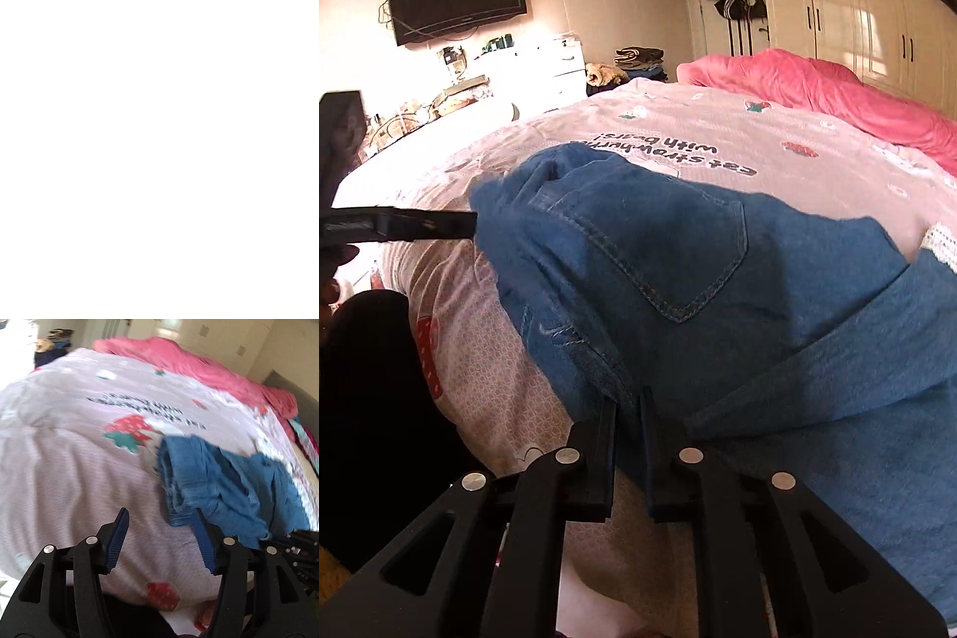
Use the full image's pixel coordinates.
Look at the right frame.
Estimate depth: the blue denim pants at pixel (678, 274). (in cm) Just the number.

14.3

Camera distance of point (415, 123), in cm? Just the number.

88.5

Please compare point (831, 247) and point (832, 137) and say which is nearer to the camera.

point (831, 247)

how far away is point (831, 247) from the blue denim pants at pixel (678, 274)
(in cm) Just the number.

8.8

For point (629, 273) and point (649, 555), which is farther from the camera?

point (629, 273)

